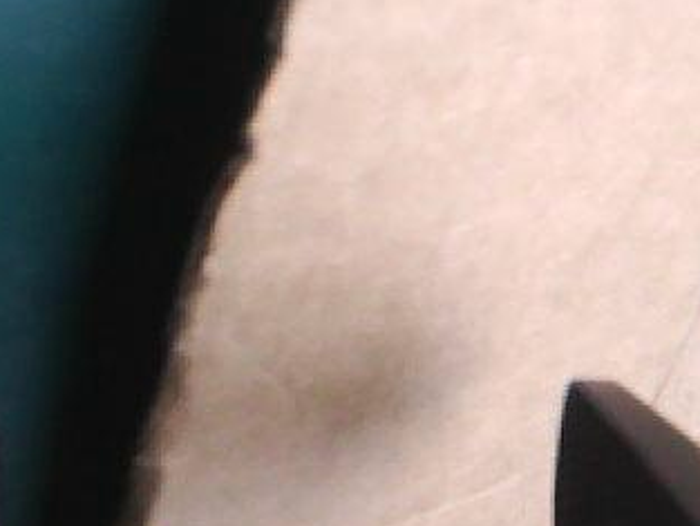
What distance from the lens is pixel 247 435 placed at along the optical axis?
5.39 inches

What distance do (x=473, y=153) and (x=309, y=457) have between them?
4.5 centimetres

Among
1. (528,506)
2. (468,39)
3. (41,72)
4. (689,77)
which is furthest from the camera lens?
(528,506)

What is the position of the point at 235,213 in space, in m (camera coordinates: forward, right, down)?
(0.118, -0.012, -0.005)

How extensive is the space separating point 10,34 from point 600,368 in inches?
4.17

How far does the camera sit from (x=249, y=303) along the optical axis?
0.411 feet

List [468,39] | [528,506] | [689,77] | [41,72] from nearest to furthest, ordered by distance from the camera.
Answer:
[41,72]
[468,39]
[689,77]
[528,506]

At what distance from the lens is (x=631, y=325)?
0.17 metres

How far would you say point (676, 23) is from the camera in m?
0.14

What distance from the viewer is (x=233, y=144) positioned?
4.49 inches

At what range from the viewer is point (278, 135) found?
115mm

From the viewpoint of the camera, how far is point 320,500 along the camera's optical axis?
0.496 feet

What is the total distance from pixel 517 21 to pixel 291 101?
30 millimetres

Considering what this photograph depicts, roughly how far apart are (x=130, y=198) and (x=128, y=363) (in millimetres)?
22

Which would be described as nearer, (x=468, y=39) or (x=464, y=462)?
(x=468, y=39)

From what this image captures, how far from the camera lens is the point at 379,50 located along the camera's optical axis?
4.60 inches

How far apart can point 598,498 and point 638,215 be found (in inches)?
2.26

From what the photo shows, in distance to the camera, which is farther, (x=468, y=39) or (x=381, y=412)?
(x=381, y=412)

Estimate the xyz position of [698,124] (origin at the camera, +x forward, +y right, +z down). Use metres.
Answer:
(0.152, 0.047, -0.019)

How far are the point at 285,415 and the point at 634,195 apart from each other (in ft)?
0.18

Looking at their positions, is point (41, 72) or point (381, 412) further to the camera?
point (381, 412)

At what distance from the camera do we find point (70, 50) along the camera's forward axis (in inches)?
3.92

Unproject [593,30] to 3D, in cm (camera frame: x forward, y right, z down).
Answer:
(13.3, 2.9, -2.8)
